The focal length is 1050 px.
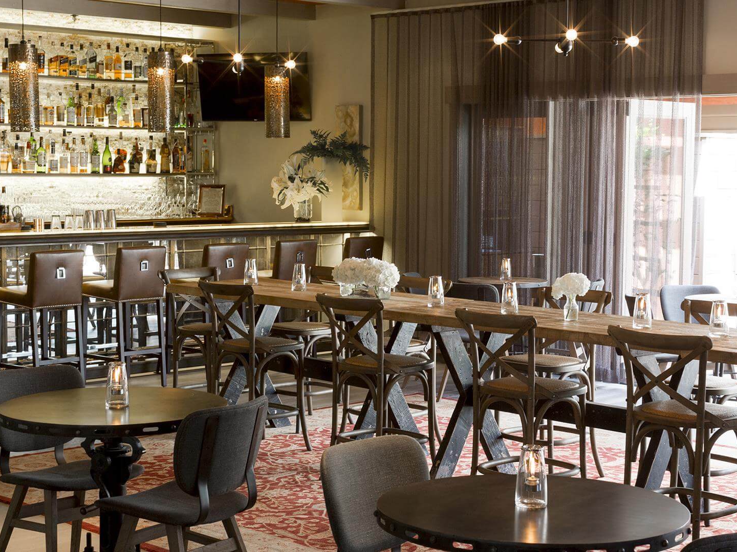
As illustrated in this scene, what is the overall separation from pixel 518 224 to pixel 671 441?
4.27 meters

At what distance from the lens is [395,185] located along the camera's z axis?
986 cm

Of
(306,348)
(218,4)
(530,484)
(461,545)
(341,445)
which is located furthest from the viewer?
(218,4)

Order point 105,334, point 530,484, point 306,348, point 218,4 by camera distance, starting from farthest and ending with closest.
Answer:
1. point 218,4
2. point 105,334
3. point 306,348
4. point 530,484

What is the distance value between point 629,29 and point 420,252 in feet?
9.20

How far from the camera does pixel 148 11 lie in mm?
10844

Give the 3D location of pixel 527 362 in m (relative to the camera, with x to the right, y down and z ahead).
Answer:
(0.75, 0.41, 4.97)

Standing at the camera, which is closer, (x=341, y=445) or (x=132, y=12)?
(x=341, y=445)

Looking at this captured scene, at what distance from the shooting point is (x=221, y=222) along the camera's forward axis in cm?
1151

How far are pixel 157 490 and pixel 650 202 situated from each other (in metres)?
5.46

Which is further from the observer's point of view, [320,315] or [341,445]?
[320,315]

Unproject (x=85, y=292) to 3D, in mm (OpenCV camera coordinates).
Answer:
(-2172, 128, 8153)

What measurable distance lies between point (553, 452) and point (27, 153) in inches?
258

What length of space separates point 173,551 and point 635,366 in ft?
6.78

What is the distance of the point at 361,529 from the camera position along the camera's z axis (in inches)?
114

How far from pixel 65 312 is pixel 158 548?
13.1 ft

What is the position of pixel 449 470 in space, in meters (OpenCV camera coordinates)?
(0.43, 1.02, 5.51)

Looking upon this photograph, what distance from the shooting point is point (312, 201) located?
34.9 feet

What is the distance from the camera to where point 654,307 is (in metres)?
8.36

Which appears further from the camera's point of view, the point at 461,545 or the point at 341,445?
the point at 461,545

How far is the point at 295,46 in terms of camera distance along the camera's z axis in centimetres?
1079

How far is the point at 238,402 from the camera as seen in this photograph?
23.9 feet

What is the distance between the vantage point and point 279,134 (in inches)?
325
